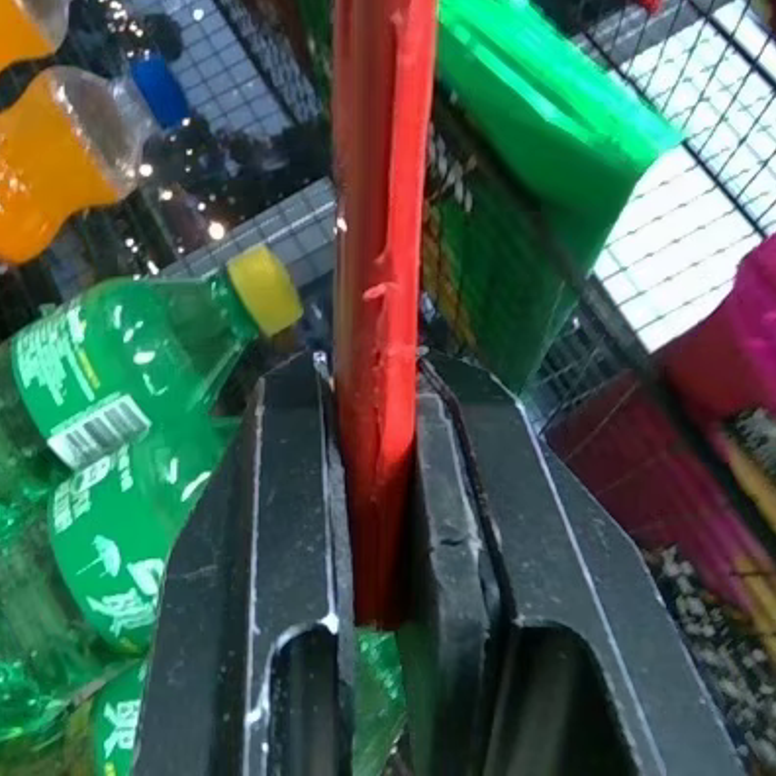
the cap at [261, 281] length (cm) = 3
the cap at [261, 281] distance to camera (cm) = 26
